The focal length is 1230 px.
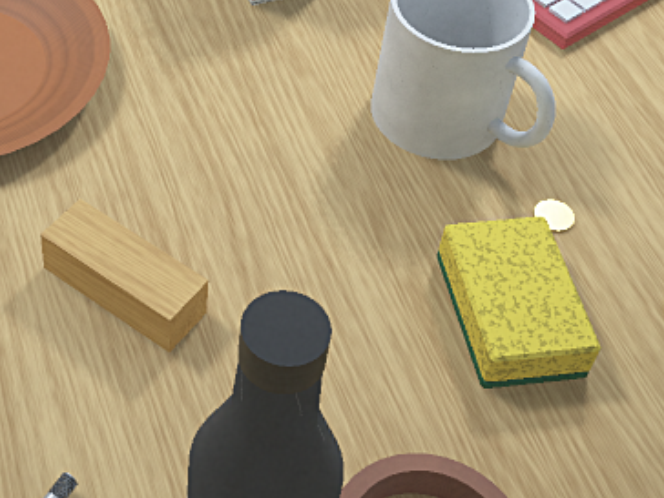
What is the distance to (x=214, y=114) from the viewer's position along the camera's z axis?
783 mm

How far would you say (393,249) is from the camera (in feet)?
2.398

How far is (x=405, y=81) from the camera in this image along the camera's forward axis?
29.20 inches

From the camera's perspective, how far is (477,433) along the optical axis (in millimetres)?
662

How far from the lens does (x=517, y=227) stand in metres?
0.713

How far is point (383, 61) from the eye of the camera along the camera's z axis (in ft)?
2.481

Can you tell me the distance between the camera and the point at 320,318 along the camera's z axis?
1.350 ft
